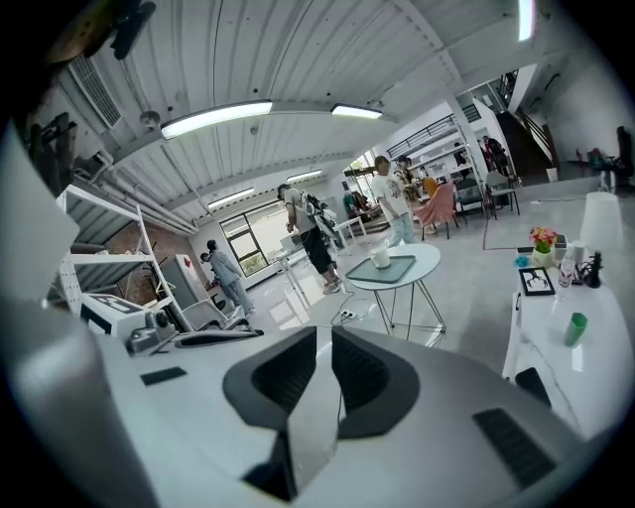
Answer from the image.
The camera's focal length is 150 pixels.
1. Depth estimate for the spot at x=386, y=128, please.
3.2 m
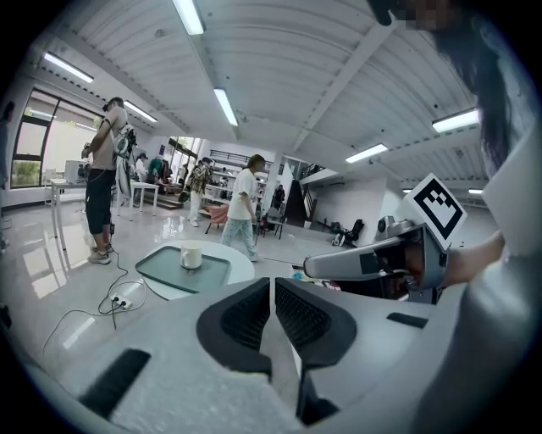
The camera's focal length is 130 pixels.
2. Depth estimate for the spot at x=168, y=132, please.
3.3 m
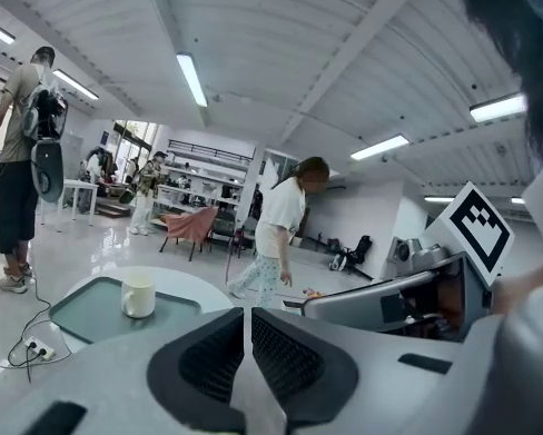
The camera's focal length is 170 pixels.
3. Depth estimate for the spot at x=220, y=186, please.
3.6 m
